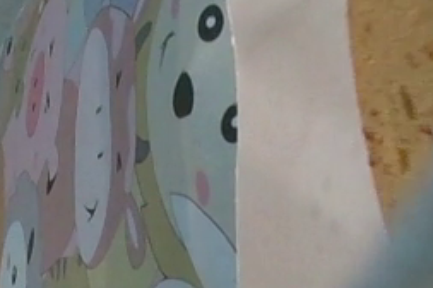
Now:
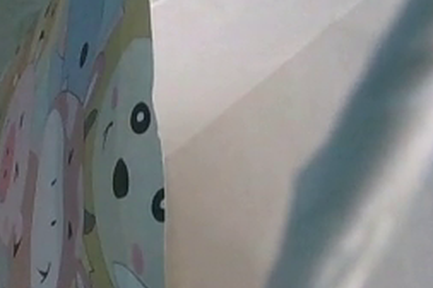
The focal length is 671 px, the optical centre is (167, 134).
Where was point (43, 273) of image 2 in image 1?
[90, 210]
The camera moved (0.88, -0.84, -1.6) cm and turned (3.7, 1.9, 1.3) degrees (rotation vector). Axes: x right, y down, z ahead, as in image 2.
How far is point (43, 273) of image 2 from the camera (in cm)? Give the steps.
Same point in image 1: (90, 210)
Lens distortion: small
Without the rotation = (90, 210) rotated by (-3.7, -1.9, -1.3) degrees = (69, 257)
Parallax in x = 69 - 43 = 26 px
Pixels from centre = 69 - 167 = -98 px
Depth = (focal length * move right - pixels from centre * move ahead) / parallax = (671 * 0.88 - (-98) * (-1.6)) / 26 = (590.48 - 156.8) / 26 = 433.68 / 26 = 16.7 cm
